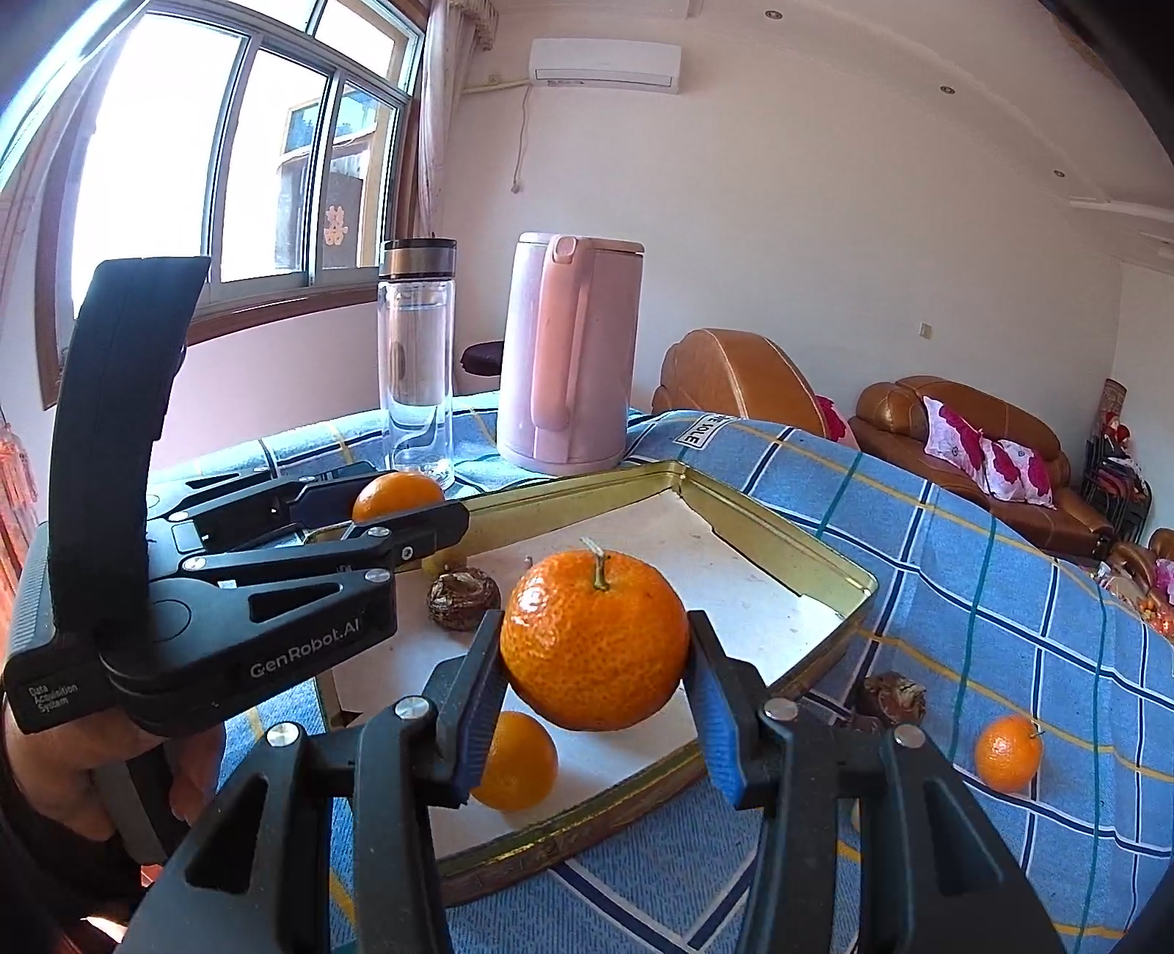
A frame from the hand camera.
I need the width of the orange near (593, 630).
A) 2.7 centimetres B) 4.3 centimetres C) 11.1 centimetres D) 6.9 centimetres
B
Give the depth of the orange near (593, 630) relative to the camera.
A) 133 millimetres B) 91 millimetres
B
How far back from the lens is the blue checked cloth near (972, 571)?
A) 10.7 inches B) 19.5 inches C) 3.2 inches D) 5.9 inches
A
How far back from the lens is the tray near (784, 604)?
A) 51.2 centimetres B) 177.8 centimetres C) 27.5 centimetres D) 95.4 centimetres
C
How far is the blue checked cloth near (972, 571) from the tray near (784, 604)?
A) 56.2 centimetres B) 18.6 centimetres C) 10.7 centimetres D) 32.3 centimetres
B
